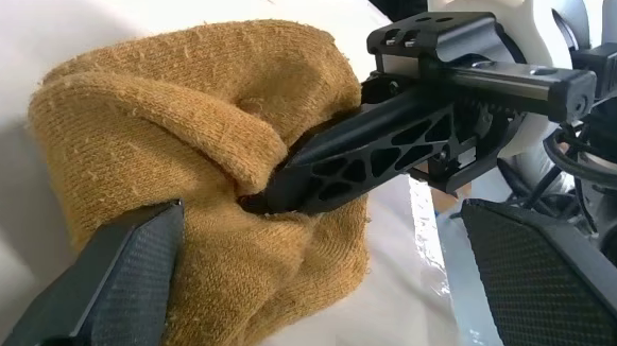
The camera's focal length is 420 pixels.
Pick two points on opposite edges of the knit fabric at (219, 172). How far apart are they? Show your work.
True size ≈ 8.3 cm
Endpoints: (169, 34), (276, 329)
Apparent size = √((276 - 169)² + (329 - 34)²) = 314 px
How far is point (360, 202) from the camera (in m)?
0.139
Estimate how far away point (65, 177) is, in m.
0.092
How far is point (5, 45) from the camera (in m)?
0.131
